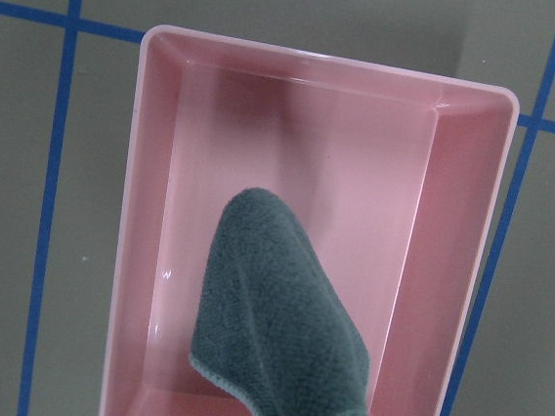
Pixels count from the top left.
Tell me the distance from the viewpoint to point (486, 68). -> roughly 0.392 metres
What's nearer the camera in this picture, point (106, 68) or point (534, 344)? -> point (106, 68)
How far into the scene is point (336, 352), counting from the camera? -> roughly 0.170 metres
